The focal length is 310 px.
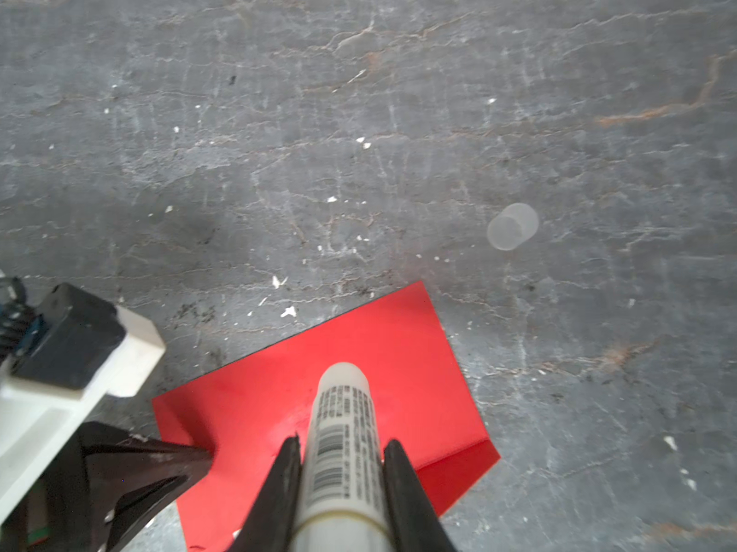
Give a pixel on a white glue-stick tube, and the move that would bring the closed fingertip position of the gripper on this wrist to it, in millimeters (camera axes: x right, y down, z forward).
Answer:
(342,420), offset (0, -8, 4)

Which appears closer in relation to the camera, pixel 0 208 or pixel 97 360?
pixel 97 360

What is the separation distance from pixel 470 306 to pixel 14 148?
0.42 metres

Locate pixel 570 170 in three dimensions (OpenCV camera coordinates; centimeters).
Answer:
(15.4, -7.6, 25.1)

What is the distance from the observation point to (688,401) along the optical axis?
0.22 meters

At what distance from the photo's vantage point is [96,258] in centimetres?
24.1

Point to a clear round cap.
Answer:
[512,227]

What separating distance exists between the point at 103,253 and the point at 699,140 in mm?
476

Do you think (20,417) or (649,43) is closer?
(20,417)

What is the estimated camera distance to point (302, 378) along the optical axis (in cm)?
22.3

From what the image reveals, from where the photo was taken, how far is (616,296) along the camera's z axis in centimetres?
23.4

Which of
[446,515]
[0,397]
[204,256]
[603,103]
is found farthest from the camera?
[603,103]

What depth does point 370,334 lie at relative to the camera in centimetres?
22.9

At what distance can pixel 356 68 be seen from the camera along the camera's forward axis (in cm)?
26.9

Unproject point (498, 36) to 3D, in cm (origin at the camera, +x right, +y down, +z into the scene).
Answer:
(10.9, -19.1, 27.3)

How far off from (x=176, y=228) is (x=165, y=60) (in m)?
0.16

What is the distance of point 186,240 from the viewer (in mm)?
243

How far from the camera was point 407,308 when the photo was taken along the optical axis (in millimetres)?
232

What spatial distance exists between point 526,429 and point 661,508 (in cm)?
8.8
